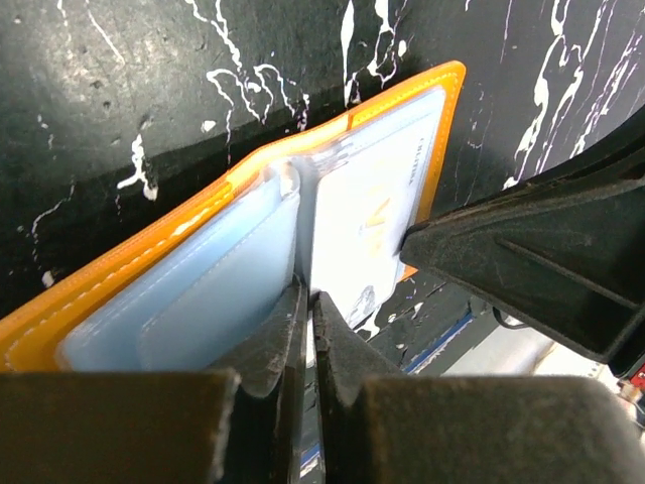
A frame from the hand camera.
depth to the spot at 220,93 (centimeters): 10.4
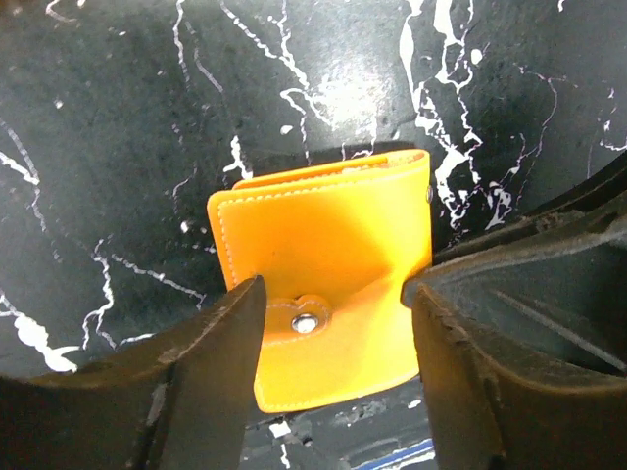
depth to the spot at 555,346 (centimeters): 13.9
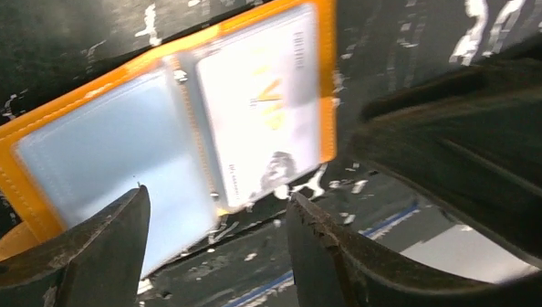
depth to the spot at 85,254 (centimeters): 8.0
